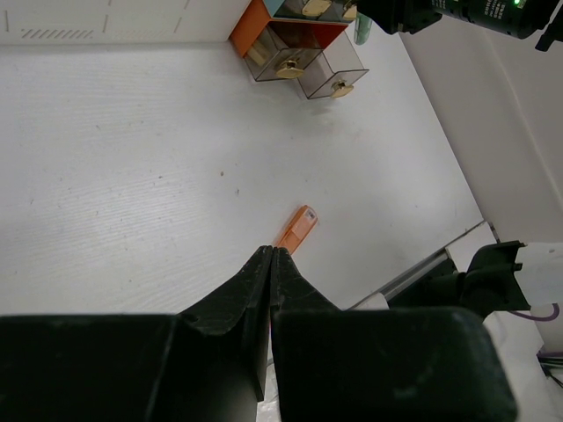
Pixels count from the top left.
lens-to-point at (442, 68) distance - 0.729 metres
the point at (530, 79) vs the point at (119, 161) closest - the point at (119, 161)
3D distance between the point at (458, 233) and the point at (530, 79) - 0.310 metres
